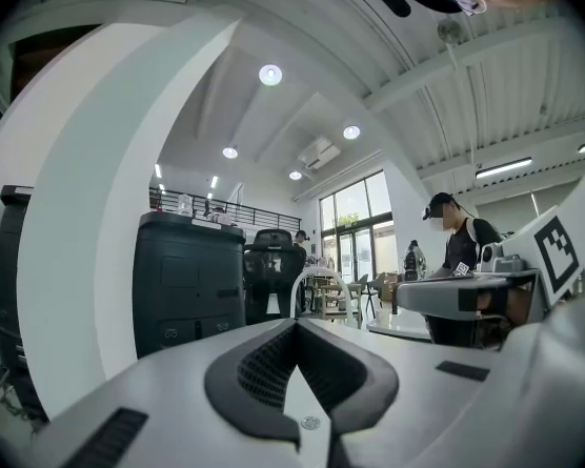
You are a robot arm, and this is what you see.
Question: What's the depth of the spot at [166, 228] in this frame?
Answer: 21.5in

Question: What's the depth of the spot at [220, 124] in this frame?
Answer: 176.5in

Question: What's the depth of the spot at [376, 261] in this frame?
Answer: 195.7in

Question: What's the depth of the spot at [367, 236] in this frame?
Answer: 213.0in

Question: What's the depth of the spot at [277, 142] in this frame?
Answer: 211.4in

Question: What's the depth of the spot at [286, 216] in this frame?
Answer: 290.0in

